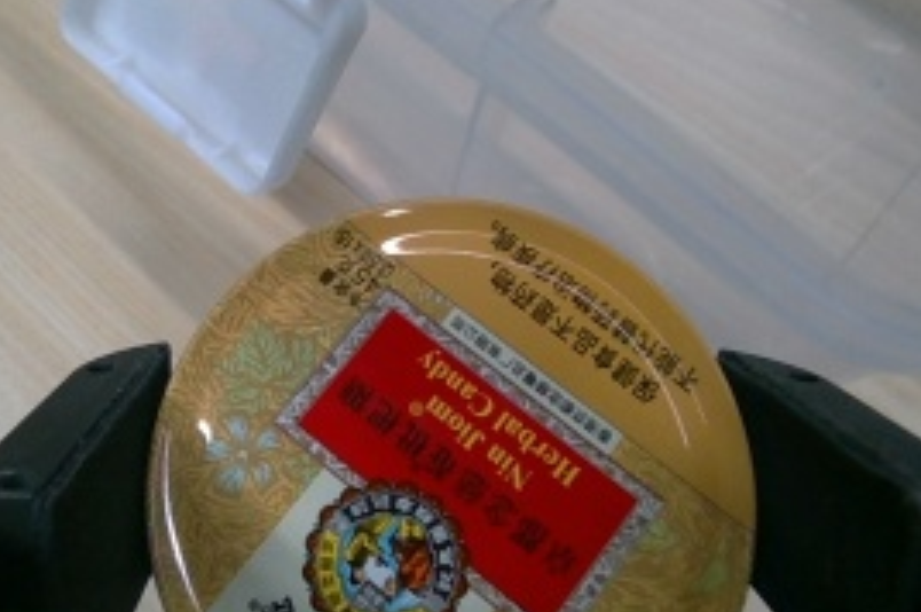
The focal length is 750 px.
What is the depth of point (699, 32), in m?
0.250
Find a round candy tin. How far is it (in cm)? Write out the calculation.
Pixel: (451, 479)
Opposite edges: (152, 471), (750, 471)
Apparent span = 750 - 152 = 598 px
Real span: about 6.4 cm
Distance = focal length * real span / apparent span = 750 * 6.4 / 598 = 8.0 cm
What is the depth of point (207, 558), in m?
0.078
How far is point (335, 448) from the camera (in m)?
0.080
